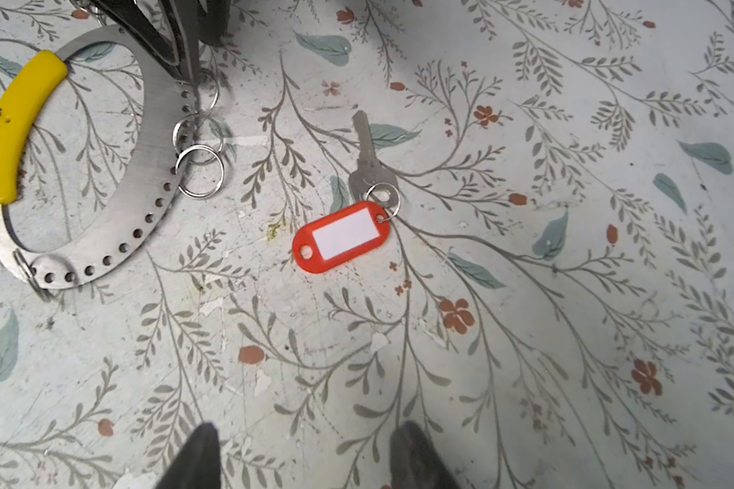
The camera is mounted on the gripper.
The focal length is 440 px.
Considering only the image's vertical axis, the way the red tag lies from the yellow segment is down.
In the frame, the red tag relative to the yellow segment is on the right.
